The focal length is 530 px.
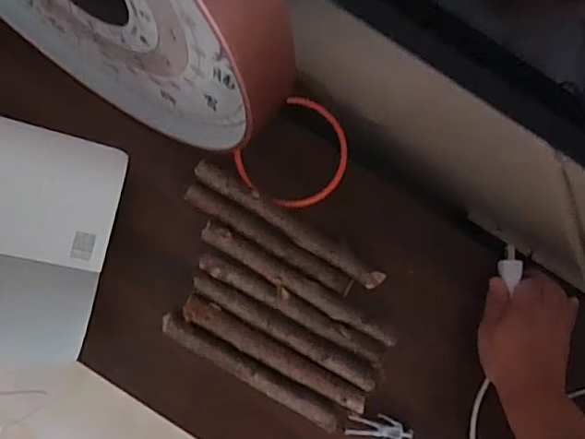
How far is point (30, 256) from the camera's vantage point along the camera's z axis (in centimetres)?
37.7

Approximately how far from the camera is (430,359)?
53.2cm

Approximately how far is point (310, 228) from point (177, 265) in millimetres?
137

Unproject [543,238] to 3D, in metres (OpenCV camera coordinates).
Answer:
(0.280, 0.021, 0.590)

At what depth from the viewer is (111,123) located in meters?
0.507

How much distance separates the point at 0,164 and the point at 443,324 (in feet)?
1.406

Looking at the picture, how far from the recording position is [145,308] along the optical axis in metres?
0.514

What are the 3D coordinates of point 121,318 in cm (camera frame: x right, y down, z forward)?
(-16.4, 9.5, 50.6)

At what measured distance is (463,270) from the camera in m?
0.546

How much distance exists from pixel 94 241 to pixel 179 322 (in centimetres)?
11.3

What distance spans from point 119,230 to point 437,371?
13.62 inches

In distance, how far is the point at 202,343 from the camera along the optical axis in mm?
472

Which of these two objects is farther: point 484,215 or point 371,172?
point 484,215

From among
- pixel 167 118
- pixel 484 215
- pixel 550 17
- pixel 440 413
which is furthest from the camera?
pixel 550 17

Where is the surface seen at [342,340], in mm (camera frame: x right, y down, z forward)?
(46, 111, 481)

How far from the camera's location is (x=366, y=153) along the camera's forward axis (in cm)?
52.7

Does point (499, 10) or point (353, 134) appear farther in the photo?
point (499, 10)

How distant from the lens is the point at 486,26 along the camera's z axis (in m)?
1.037

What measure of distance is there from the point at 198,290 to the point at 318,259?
11.3 centimetres

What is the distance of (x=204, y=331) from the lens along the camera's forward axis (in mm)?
473

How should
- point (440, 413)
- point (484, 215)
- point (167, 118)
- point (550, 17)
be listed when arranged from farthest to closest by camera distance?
1. point (550, 17)
2. point (484, 215)
3. point (440, 413)
4. point (167, 118)

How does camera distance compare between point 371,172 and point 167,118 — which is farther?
point 371,172

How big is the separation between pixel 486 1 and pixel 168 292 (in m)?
0.852
